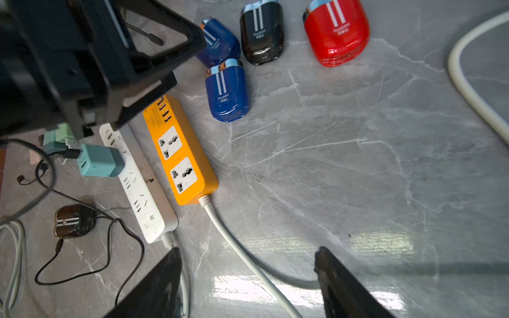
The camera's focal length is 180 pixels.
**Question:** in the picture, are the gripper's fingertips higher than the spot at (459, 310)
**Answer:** yes

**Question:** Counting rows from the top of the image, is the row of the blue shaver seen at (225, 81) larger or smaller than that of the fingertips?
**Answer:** smaller

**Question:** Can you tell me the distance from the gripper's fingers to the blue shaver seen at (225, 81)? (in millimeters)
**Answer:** 188 millimeters

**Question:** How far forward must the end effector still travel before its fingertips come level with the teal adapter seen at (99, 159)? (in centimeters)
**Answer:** 16.0 centimeters

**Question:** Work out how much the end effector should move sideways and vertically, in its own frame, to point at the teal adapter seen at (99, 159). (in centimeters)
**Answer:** left by 21.4 centimeters, down by 3.0 centimeters

